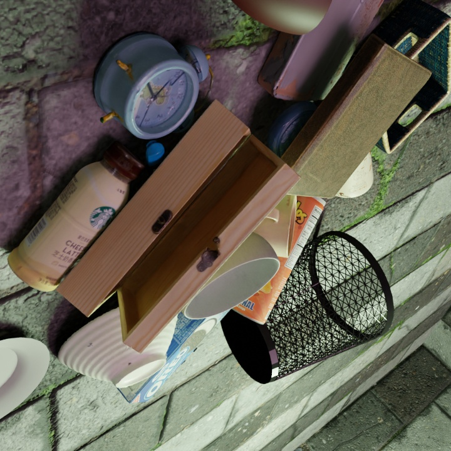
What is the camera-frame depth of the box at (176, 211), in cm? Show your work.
Edge pixels: (248, 128), (83, 314)
Real span across the view ≈ 27.0 cm
Span in pixels = sqrt((248 - 83)^2 + (314 - 128)^2) = 249 px
Focal length ≈ 570 px
Depth = focal length * real span / span in pixels = 570 * 27.0 / 249 = 61.8 cm
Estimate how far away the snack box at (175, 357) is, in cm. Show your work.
Edge pixels: (124, 398), (228, 311)
Real span across the view ≈ 21.6 cm
Span in pixels = sqrt((228 - 124)^2 + (398 - 311)^2) = 136 px
Depth = focal length * real span / span in pixels = 570 * 21.6 / 136 = 90.5 cm
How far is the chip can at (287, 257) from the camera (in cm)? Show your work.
Edge pixels: (304, 196), (240, 314)
Real span across the view ≈ 20.8 cm
Span in pixels = sqrt((304 - 240)^2 + (314 - 196)^2) = 134 px
Depth = focal length * real span / span in pixels = 570 * 20.8 / 134 = 88.5 cm
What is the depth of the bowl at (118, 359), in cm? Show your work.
Edge pixels: (60, 348), (168, 348)
Real span across the view ≈ 14.7 cm
Span in pixels = 168 - 60 = 108 px
Depth = focal length * real span / span in pixels = 570 * 14.7 / 108 = 77.6 cm
